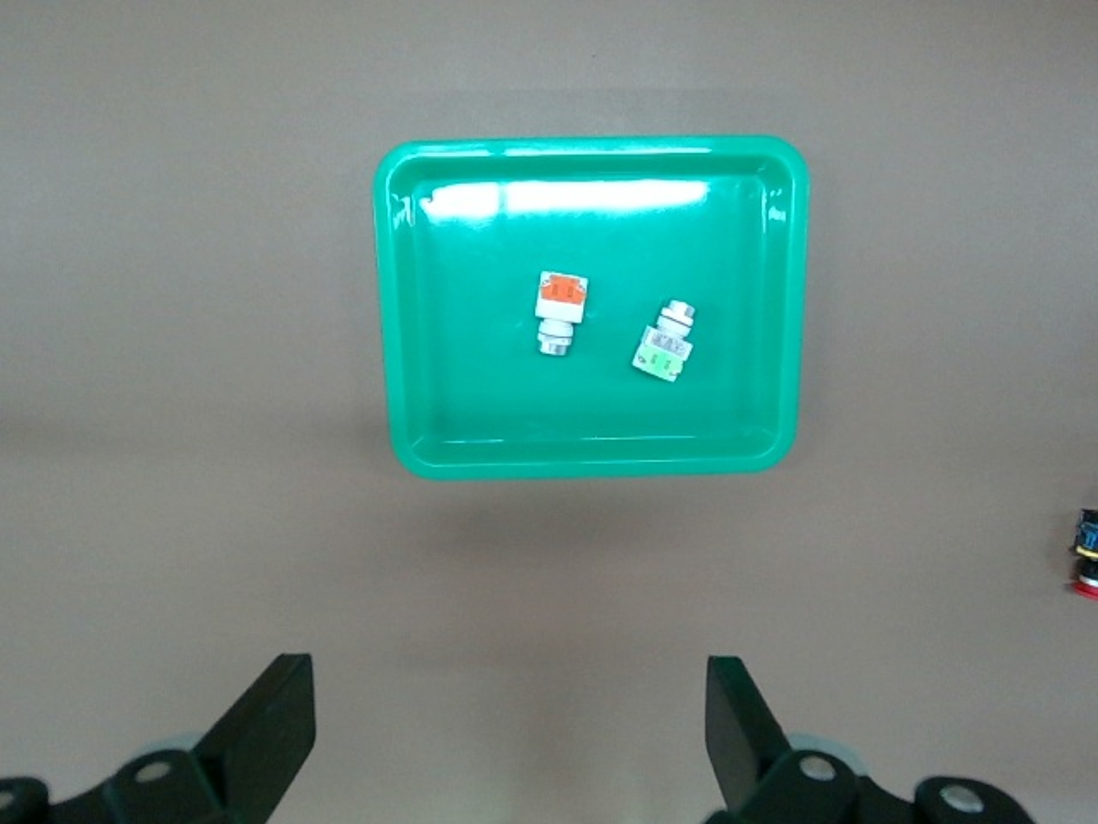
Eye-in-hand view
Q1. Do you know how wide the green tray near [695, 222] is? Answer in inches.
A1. 13.0 in wide.

